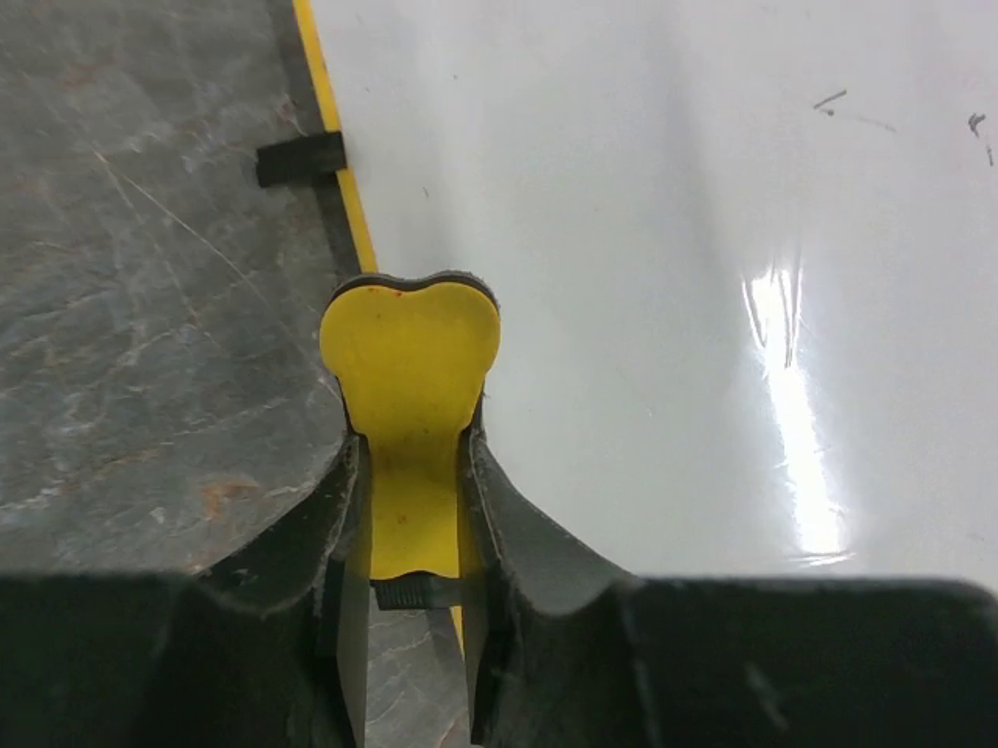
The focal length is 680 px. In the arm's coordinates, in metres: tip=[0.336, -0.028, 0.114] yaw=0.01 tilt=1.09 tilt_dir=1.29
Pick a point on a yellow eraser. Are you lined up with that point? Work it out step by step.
Yellow eraser: at (409, 343)
Spot straight below the gripper: (418, 451)
Error right in the image ≈ -0.010 m
Error up in the image ≈ 0.021 m
Image right, in the arm's axes = (cos(yaw), sin(yaw)) = (cos(0.01), sin(0.01)) = (1.000, 0.010)
Image up, in the arm's axes = (-sin(yaw), cos(yaw)) = (-0.010, 1.000)
Move = error right × image right + error up × image up = -0.010 × (1.000, 0.010) + 0.021 × (-0.010, 1.000) = (-0.010, 0.021) m
New position = tip + move = (0.336, -0.028) + (-0.010, 0.021) = (0.326, -0.007) m
Distance to move = √((-0.010)² + 0.021²) = 0.023 m
Lined up (within 0.02 m)? 0.023 ≥ 0.02, so no
